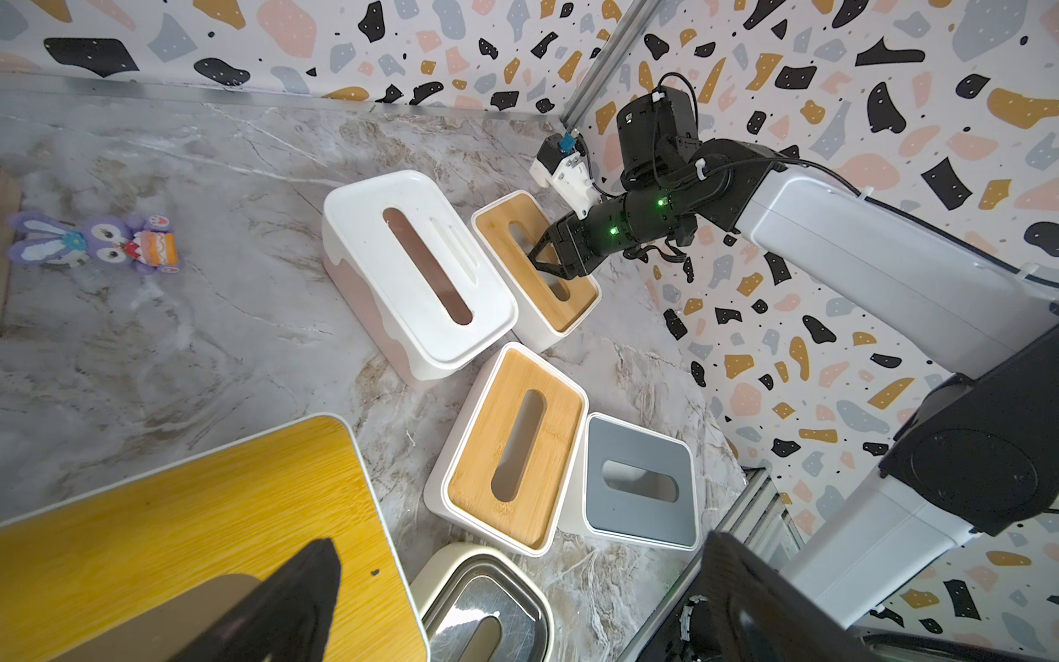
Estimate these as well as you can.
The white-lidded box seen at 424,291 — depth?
35.3 centimeters

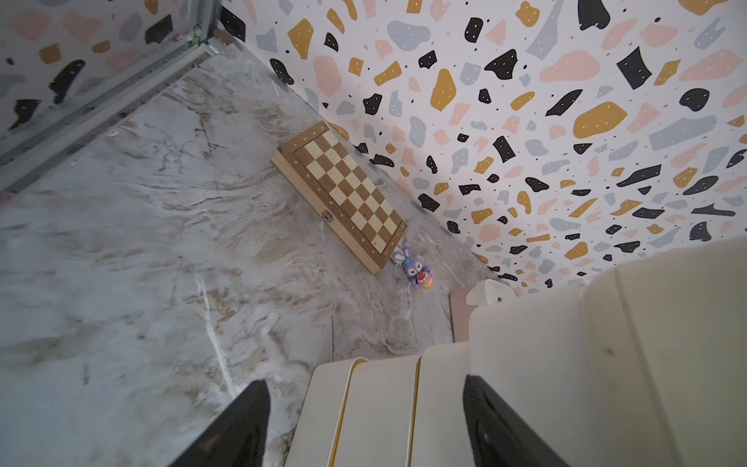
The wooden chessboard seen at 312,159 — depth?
41.5 centimeters

